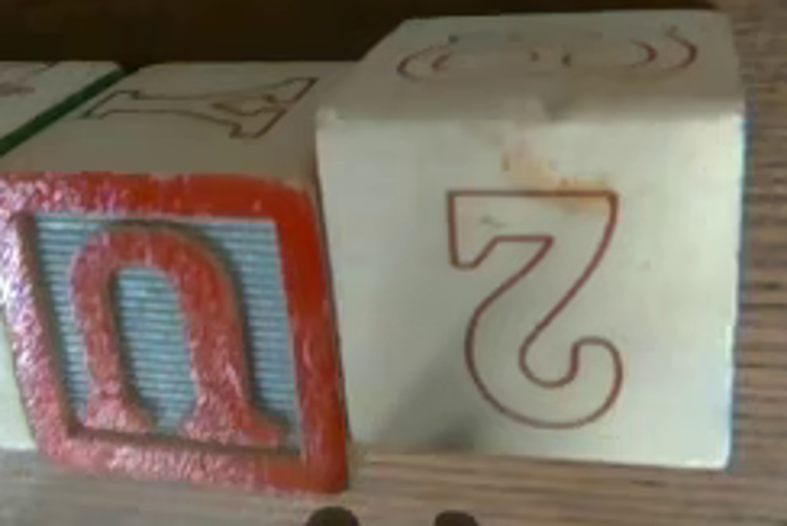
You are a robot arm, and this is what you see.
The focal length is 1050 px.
Could a parallel gripper set to 4.3 centimetres close around the pale block located at 530,133? Write 1 for yes and 0 for no.
=> 1
